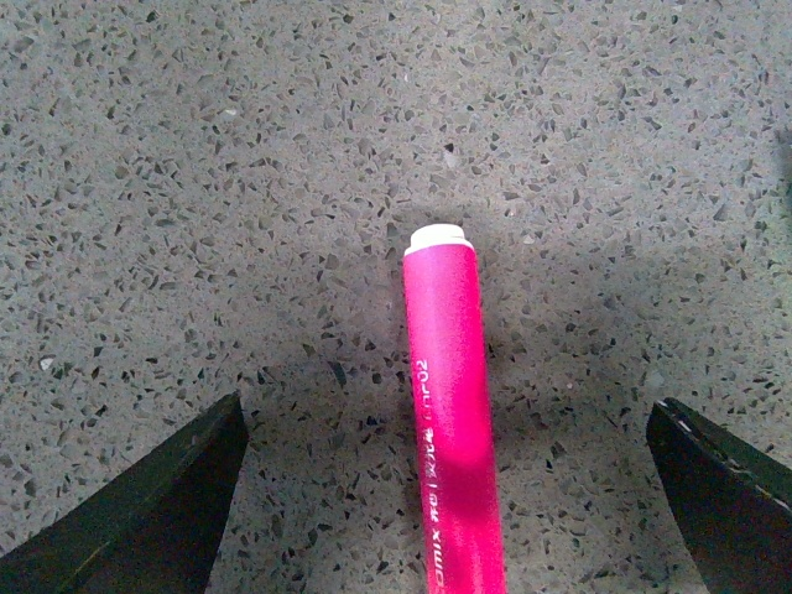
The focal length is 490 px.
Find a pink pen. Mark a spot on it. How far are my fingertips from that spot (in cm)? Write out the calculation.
Where the fingertips would meet: pixel (435, 413), depth: about 10.0 cm
Pink pen: pixel (463, 537), depth: about 8.9 cm
Forward = object depth - fingertip depth = 8.9 - 10.0 = -1.1 cm
Right of the fingertips: about 0.4 cm
Down from the fingertips: about 2.0 cm
Total distance = sqrt(forward^2 + right^2 + down^2) = sqrt((-1.1)^2 + 0.4^2 + 2.0^2) = 2.3 cm
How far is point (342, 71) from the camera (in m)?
0.12
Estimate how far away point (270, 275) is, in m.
0.11
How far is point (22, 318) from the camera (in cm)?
10.4
